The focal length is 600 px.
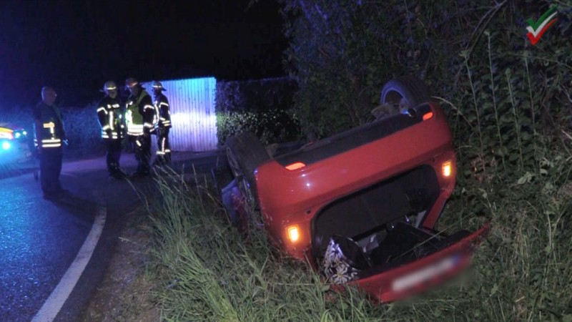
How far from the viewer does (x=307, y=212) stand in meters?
4.30

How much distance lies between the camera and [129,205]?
9.22 meters

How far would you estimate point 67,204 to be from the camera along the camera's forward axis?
9812 millimetres

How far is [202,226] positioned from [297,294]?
213 cm

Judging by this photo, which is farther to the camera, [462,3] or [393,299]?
[462,3]

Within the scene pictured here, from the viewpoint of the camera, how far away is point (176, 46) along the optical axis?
28484mm

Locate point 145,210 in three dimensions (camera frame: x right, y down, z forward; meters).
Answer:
(-1.81, 0.64, 7.73)

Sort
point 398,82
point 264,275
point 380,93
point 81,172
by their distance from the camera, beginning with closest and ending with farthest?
point 264,275
point 398,82
point 380,93
point 81,172

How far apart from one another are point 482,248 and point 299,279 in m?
1.23

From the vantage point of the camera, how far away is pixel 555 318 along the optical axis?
332 cm

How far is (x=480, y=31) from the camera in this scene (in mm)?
5605

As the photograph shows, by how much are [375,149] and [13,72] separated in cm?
2853

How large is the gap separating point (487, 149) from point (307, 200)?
1741 mm

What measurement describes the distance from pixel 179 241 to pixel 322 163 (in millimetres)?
1537

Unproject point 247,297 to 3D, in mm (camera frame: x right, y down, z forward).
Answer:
(-259, 921, 4066)

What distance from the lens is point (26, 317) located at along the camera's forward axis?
200 inches

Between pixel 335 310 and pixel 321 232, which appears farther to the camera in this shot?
pixel 321 232

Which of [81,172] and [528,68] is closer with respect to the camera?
[528,68]

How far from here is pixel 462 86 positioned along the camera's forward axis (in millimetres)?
5680

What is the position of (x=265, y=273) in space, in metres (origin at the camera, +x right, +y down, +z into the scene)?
(-0.16, 0.87, 4.62)

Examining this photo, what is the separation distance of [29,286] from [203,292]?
249cm

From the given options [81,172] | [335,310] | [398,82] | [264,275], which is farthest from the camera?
[81,172]

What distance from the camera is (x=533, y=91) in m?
4.71
